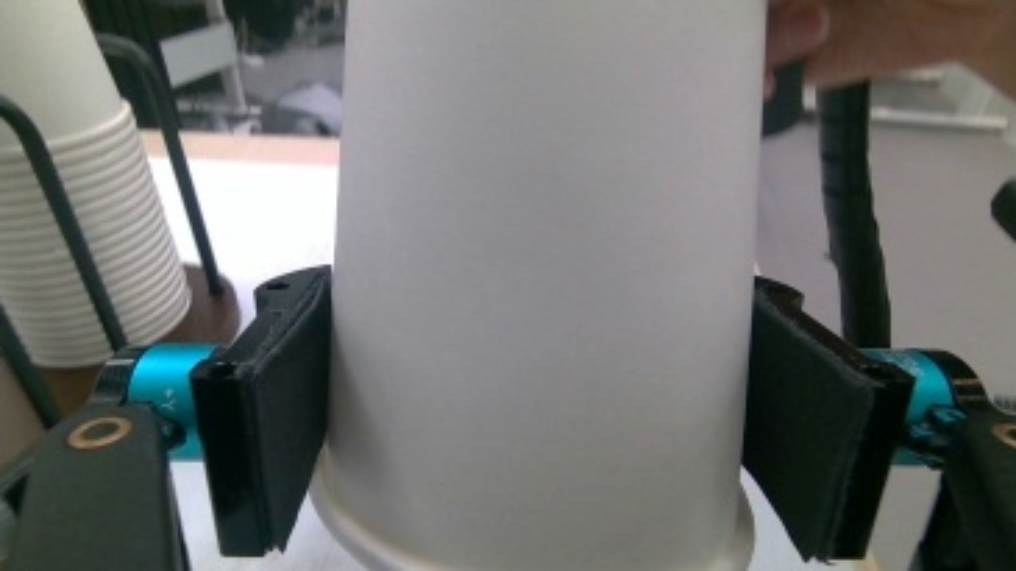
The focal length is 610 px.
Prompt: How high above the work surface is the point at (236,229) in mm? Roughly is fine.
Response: 0

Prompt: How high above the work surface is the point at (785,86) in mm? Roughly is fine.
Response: 132

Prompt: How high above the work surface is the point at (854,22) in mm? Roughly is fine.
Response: 147

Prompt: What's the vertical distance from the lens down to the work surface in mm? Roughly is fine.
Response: 177

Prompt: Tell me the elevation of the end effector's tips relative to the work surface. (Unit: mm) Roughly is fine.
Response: 107

